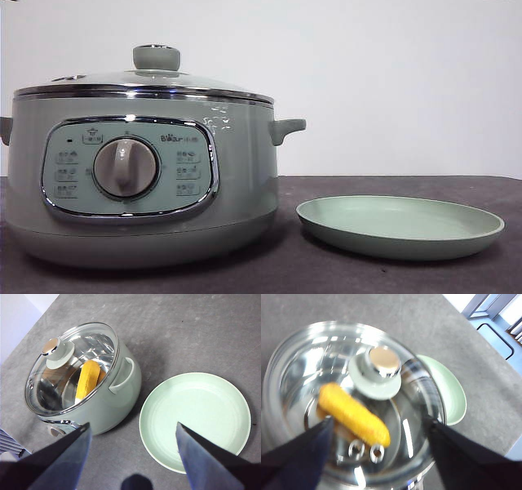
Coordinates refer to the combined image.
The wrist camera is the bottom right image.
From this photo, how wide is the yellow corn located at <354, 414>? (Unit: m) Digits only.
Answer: 0.039
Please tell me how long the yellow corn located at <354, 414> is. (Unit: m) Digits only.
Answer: 0.128
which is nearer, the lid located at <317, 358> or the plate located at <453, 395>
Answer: lid
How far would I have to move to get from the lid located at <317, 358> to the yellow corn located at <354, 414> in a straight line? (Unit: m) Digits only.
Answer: 0.101
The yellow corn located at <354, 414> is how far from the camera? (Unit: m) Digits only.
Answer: 0.285
